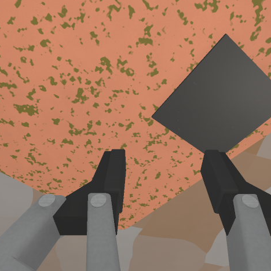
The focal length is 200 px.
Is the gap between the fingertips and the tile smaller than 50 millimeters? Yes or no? no
